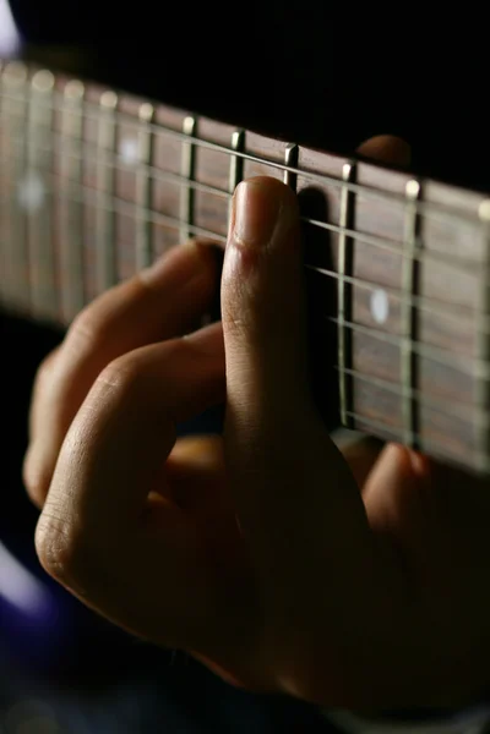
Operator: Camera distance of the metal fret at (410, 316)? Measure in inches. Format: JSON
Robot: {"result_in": 11.0}
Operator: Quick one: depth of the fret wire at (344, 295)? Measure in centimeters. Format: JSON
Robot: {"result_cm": 29.3}
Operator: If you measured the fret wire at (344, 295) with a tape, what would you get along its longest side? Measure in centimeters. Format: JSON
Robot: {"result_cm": 5.0}
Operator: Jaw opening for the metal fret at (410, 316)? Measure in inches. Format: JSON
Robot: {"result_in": 0.1}
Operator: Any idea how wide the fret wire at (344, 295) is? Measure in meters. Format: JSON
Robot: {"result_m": 0.002}
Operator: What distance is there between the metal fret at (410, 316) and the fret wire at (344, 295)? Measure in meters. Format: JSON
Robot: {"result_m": 0.018}
